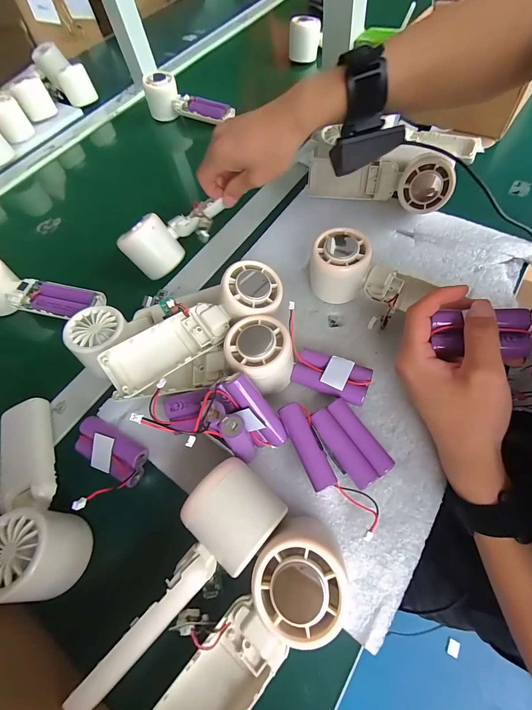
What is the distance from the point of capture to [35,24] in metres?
0.773

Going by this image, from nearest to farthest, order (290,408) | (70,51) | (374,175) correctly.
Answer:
(290,408)
(374,175)
(70,51)

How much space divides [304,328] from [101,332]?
192 mm

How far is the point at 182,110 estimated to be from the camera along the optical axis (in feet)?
1.800

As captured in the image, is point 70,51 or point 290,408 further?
point 70,51

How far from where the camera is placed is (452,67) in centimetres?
27.2

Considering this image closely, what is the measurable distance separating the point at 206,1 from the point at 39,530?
1.527 metres

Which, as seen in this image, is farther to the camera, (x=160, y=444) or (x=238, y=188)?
(x=238, y=188)

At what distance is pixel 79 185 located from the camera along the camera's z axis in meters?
0.677

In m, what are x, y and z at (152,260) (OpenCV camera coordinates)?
(-0.129, -0.107, 0.359)

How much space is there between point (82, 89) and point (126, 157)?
12.4cm

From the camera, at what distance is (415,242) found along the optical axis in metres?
0.357

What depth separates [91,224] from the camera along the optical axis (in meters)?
0.718

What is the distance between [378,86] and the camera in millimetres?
275

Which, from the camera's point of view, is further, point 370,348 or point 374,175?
point 374,175

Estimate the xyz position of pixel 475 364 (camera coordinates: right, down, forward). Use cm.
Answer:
(13.6, 0.6, 20.4)

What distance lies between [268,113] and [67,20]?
1002 mm

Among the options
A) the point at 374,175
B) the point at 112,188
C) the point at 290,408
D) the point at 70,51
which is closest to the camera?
the point at 290,408

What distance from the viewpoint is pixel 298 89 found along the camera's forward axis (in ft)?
0.944

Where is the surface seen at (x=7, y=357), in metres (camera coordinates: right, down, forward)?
(-0.351, 0.004, 0.427)

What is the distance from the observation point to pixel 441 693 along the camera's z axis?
2.286ft

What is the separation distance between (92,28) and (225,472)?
4.159 feet

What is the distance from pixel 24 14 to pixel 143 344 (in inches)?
41.73
